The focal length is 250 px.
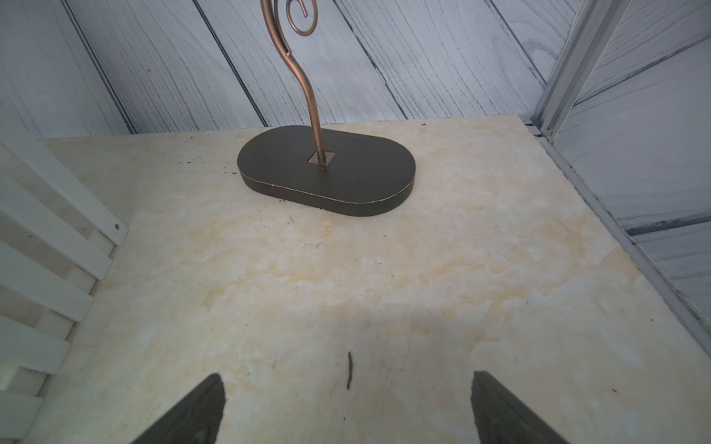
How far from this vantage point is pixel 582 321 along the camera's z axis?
17.3cm

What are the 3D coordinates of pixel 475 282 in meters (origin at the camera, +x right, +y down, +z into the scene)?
(0.098, 0.036, 0.196)

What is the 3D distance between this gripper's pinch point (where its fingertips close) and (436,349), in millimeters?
96

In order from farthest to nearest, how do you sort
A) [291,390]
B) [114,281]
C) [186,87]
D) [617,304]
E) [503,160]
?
[186,87]
[503,160]
[114,281]
[617,304]
[291,390]

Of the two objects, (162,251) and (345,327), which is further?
(162,251)

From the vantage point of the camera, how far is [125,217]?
0.27 m

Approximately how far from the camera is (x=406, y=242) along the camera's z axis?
0.22 m

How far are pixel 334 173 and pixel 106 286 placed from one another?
22.6cm

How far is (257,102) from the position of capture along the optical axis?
1.210 ft

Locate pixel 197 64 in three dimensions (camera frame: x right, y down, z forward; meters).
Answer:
(-0.208, -0.214, 0.337)

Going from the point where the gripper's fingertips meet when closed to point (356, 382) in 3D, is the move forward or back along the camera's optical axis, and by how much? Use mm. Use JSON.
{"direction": "forward", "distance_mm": 65}

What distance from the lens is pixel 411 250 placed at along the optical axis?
0.713 feet

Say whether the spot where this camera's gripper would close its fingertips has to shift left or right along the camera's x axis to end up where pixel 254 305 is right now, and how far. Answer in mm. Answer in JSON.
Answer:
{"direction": "left", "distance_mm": 76}

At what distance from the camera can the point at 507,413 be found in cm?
7.2

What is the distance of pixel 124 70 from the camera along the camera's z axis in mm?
346

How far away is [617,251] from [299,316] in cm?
26.4

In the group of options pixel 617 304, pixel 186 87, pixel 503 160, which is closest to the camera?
pixel 617 304

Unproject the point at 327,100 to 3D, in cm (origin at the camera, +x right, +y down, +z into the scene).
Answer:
(-3.4, -18.1, 36.4)

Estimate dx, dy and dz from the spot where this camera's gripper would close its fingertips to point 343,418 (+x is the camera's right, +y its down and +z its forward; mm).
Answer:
(-5, 52, 54)

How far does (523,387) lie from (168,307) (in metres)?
0.26

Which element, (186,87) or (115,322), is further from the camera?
(186,87)

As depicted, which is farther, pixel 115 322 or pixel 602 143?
pixel 602 143

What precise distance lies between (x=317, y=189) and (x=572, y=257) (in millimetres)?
227

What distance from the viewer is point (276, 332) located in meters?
0.18

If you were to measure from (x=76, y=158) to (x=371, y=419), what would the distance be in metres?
0.49

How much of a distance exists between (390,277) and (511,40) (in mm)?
317

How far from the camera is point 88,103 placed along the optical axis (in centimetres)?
37.7
